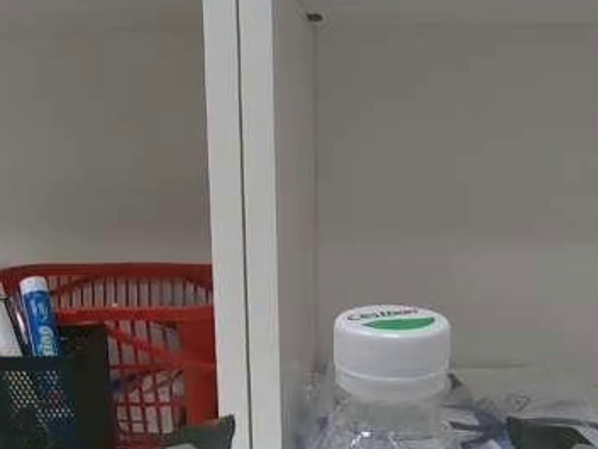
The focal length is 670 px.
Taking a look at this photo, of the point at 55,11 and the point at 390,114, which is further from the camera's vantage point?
the point at 390,114

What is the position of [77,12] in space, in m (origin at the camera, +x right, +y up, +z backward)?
(-0.169, 0.161, -0.535)

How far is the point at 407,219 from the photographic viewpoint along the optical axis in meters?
0.611

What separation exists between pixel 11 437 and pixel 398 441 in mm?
291

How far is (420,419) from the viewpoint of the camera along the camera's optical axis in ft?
0.578

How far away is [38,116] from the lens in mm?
640

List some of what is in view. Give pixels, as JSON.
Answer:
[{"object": "clear bottle", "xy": [385, 412]}, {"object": "black mesh holder", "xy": [27, 419]}]

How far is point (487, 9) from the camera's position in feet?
1.649

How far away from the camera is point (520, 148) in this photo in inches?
23.21

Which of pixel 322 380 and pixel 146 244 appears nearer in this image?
pixel 322 380

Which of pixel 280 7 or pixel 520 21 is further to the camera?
pixel 520 21

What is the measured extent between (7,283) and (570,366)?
528 millimetres

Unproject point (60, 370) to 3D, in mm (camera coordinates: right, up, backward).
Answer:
(-135, -83, -380)

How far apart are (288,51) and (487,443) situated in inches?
11.14

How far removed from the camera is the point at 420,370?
0.171 m

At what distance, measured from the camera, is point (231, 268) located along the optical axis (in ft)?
1.274

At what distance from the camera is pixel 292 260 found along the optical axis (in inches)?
17.70

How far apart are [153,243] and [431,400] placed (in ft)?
1.631
